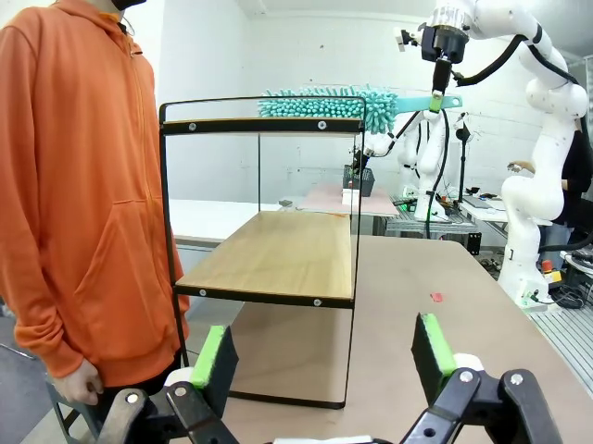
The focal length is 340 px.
farther from viewpoint the shelf at column 270, row 268 vs the spot at column 425, row 172 - the spot at column 425, row 172
the spot at column 123, row 170 camera distance - 50 centimetres
depth reading for the spot at column 468, row 213 - 205 centimetres
the spot at column 241, row 24 depth value - 304 centimetres
distance from camera to the spot at column 177, row 414 - 8 centimetres
the spot at column 279, row 41 distance from lens - 328 centimetres
